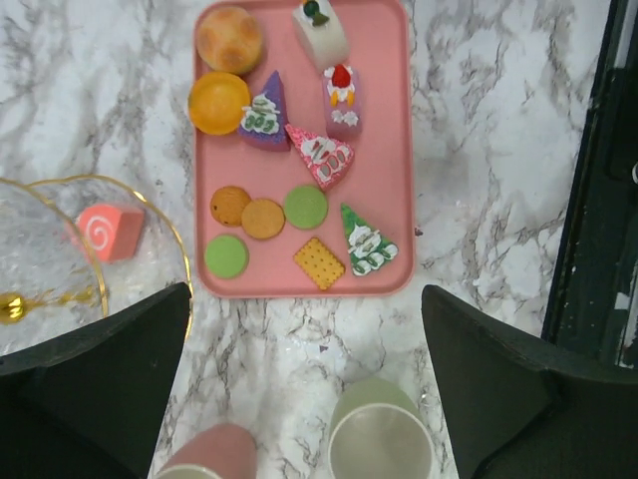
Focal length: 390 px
The horizontal direction the purple cake slice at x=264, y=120 must move in the image to reach the pink tray at x=377, y=189 is right.
Along the image's vertical axis, the pink tray at x=377, y=189 is displaced from the strawberry-topped cake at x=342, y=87 in this direction: down.
